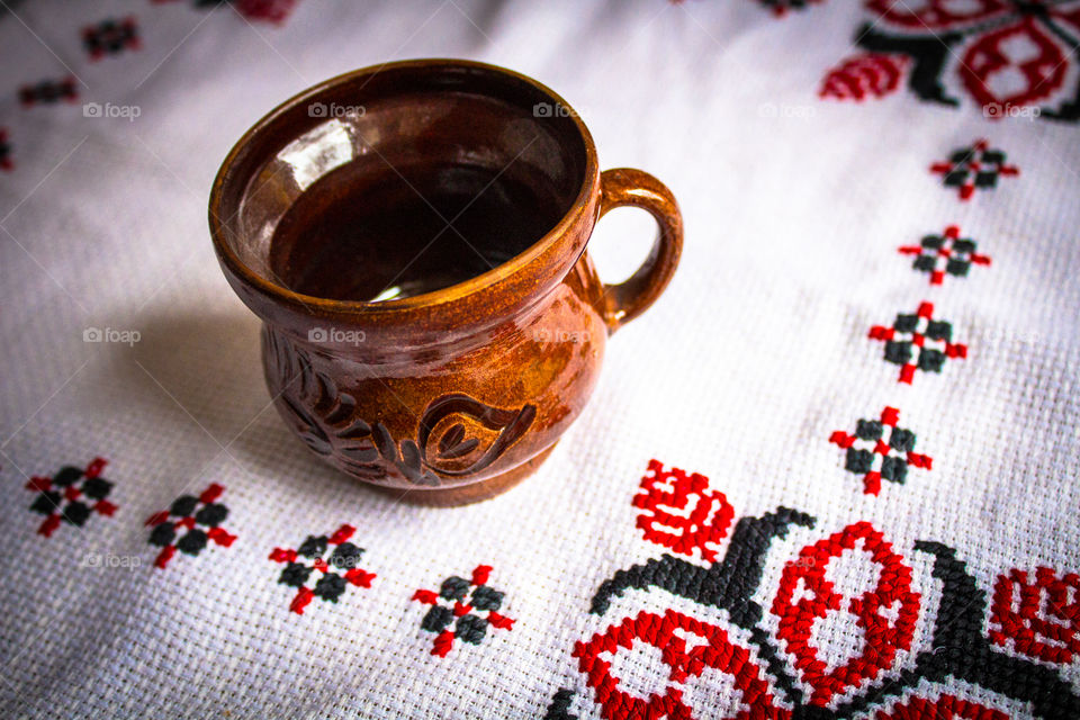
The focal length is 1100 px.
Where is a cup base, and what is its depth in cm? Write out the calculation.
Location: (469, 491)
Edge pixels: (368, 486), (557, 443)
Size in the image = sqrt((557 - 368)**2 + (486 - 443)**2) = 194 px
Actual size ~ 5.0 cm
Distance = focal length * actual size / size in the image = 1100 * 5.0 / 194 = 28.4 cm
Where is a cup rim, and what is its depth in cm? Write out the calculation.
Location: (422, 297)
Edge pixels: (209, 226), (597, 172)
Size in the image = sqrt((597 - 209)**2 + (226 - 172)**2) = 392 px
Actual size ~ 8.1 cm
Distance = focal length * actual size / size in the image = 1100 * 8.1 / 392 = 22.7 cm
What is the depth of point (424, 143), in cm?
28.2
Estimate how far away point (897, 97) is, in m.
0.384
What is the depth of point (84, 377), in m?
0.327
